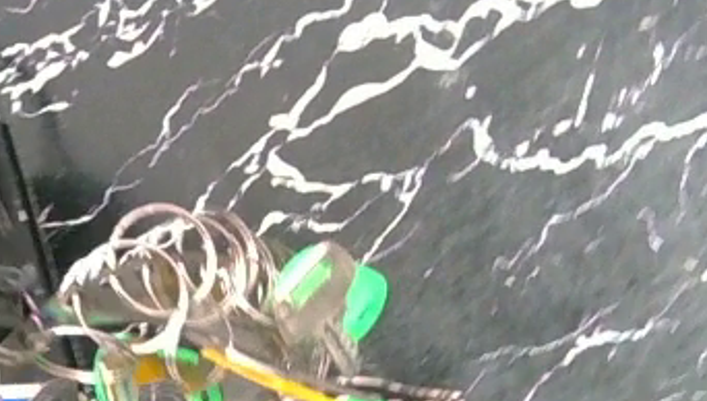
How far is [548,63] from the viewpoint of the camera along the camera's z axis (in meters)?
0.350

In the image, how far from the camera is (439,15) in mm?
376

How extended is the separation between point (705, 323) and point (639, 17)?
0.108 m

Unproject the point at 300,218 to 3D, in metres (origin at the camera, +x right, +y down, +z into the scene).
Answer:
(-0.023, 0.007, 0.373)

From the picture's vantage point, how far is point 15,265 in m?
0.159

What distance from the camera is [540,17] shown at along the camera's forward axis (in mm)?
357

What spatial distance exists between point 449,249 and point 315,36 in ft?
0.383

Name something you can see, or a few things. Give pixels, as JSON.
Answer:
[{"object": "keyring coils", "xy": [166, 265]}]

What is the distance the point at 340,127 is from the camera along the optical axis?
38.0 centimetres

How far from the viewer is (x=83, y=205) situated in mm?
430

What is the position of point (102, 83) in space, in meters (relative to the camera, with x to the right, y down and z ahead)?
(-0.128, -0.060, 0.450)

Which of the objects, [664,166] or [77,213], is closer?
[664,166]

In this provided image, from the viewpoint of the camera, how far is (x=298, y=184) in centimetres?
37.9

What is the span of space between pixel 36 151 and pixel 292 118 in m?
0.155

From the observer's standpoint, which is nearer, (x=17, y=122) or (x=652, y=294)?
(x=652, y=294)

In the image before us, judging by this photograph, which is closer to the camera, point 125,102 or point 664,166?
point 664,166

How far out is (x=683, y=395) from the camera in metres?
0.295

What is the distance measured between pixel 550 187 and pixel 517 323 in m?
0.049
